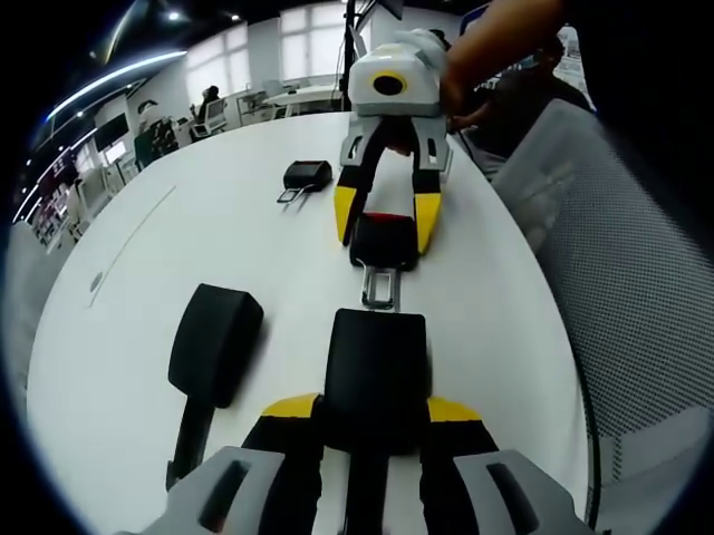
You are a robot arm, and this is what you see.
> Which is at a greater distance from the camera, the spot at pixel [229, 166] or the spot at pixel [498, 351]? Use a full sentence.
Given the spot at pixel [229, 166] and the spot at pixel [498, 351], the farther one from the lens is the spot at pixel [229, 166].
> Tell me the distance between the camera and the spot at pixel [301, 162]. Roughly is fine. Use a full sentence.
Relative to the camera, the spot at pixel [301, 162] sits at a depth of 0.26 m.
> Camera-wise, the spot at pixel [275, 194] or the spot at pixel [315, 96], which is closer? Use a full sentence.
Between the spot at pixel [275, 194] and the spot at pixel [315, 96], the one that comes first in depth is the spot at pixel [275, 194].
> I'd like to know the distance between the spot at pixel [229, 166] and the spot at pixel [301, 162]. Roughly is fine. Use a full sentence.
The real-world distance between the spot at pixel [229, 166] and the spot at pixel [301, 162] is approximately 0.20 m.
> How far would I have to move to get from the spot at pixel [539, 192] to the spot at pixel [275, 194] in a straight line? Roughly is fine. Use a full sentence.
The spot at pixel [275, 194] lies at a distance from the spot at pixel [539, 192] of about 0.34 m.
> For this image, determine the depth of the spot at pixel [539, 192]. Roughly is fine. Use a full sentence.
In camera coordinates, the spot at pixel [539, 192] has a depth of 0.23 m.
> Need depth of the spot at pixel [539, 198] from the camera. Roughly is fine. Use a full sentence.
In camera coordinates, the spot at pixel [539, 198] has a depth of 0.23 m.
